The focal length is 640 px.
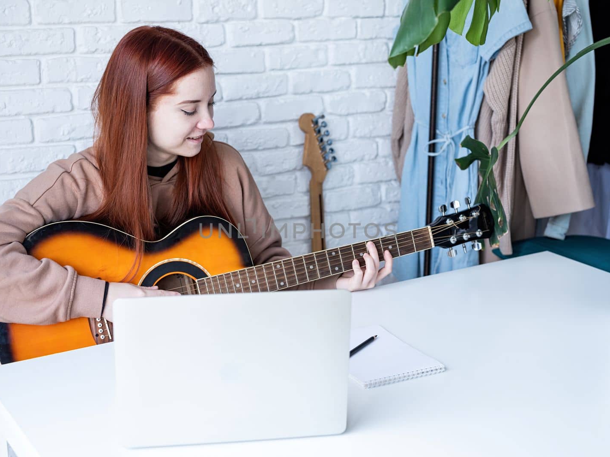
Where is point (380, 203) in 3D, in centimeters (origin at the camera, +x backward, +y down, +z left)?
(-241, -10, -29)

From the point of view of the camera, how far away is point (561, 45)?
199cm

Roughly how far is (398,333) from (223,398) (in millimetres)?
453

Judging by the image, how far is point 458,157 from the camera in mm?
2181

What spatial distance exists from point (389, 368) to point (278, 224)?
4.03 ft

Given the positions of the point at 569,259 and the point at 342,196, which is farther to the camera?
the point at 342,196

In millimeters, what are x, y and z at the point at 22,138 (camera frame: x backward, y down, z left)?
(-1796, -255, 802)

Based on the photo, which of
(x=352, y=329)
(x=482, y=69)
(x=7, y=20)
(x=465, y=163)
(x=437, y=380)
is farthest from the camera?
(x=482, y=69)

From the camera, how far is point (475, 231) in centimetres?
149

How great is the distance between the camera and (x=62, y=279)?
136 centimetres

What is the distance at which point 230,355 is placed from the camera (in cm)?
82

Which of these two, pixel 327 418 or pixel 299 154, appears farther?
pixel 299 154

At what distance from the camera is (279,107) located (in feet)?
6.94

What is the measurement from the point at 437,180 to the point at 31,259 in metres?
1.40

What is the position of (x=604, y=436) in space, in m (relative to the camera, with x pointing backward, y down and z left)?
(-0.87, 0.28, -0.41)

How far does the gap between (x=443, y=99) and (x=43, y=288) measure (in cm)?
144

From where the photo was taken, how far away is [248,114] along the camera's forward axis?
2070 millimetres

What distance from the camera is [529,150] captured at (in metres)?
2.00

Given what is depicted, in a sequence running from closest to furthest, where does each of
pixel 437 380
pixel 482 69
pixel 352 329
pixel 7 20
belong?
1. pixel 437 380
2. pixel 352 329
3. pixel 7 20
4. pixel 482 69

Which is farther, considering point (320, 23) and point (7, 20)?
point (320, 23)

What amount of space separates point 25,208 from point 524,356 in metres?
1.10

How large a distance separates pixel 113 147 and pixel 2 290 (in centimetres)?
41

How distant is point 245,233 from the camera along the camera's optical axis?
175cm
